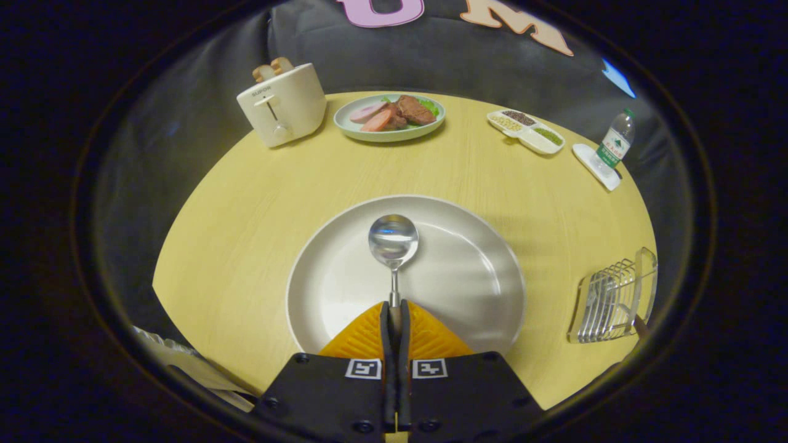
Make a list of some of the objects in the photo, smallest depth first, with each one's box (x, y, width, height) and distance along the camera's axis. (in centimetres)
large white plate: [286, 196, 239, 157]; 18.1 cm
white toaster: [237, 63, 90, 85]; 24.9 cm
plate of meat: [334, 94, 112, 48]; 28.9 cm
white divided sauce dish: [487, 110, 78, 44]; 29.2 cm
large white plate: [334, 94, 112, 48]; 33.7 cm

